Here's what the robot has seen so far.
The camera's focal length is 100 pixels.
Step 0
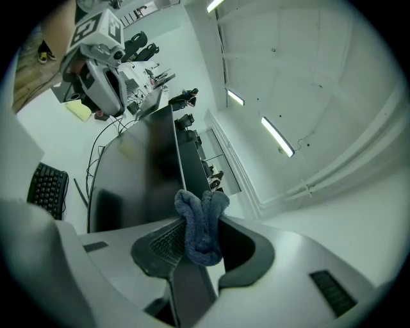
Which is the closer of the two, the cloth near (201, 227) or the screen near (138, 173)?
the cloth
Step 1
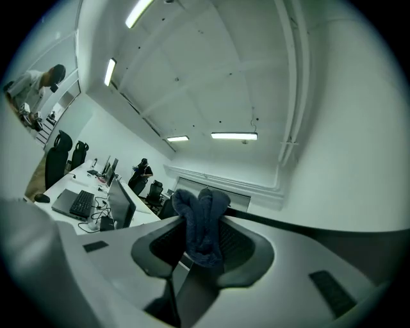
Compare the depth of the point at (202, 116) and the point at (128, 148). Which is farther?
the point at (128, 148)
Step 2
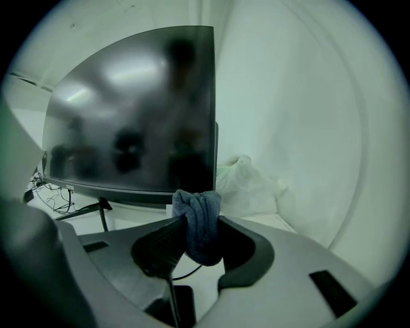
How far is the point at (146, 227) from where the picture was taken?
6.8 cm
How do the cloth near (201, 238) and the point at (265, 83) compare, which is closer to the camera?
the cloth near (201, 238)
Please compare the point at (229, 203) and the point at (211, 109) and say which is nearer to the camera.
the point at (211, 109)
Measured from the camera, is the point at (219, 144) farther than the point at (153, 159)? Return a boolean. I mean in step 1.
false
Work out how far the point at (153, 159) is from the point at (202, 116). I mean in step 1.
327.1 cm
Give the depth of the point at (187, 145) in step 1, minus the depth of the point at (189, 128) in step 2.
472.4 cm
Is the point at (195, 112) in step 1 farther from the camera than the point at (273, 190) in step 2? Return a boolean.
true
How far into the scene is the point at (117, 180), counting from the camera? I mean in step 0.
18.3 cm
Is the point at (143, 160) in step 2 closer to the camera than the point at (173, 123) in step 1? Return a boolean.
true
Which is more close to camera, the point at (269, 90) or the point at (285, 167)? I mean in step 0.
the point at (269, 90)
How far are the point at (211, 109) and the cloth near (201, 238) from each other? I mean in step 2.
15.3 cm
